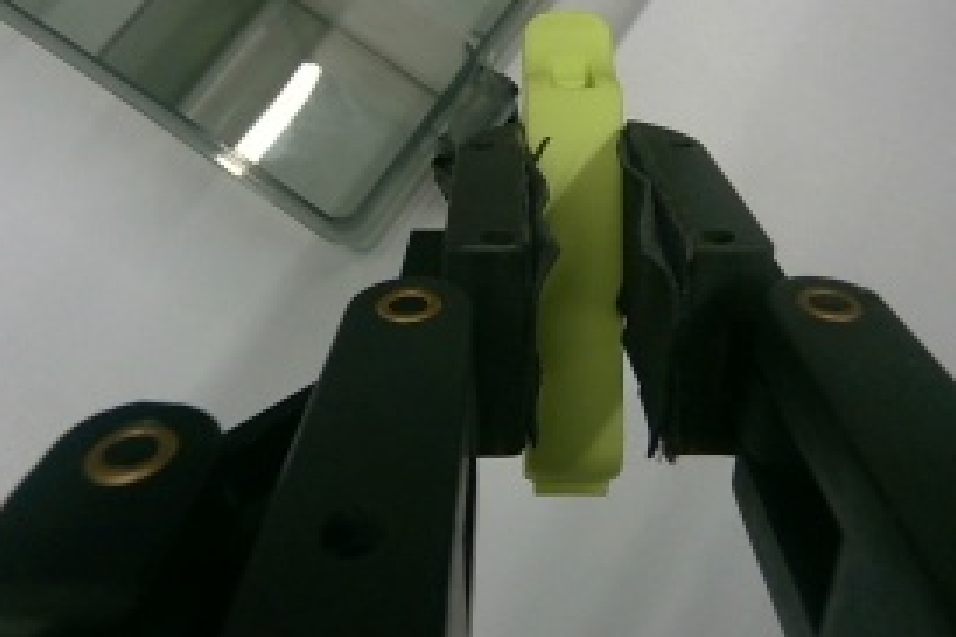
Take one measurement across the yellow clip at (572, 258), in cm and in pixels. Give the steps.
Actual size ≈ 6.1 cm
Endpoints: (572, 15), (572, 491)
Size in pixels = 491 − 15 = 476 px
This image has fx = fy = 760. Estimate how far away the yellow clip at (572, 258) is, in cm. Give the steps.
Distance = focal length × actual size / size in pixels = 760 × 6.1 / 476 = 9.7 cm
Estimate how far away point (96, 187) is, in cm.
19.1
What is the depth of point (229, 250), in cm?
19.1
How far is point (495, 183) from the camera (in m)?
0.084
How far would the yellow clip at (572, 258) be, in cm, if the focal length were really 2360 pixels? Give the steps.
Distance = focal length × actual size / size in pixels = 2360 × 6.1 / 476 = 30.2 cm
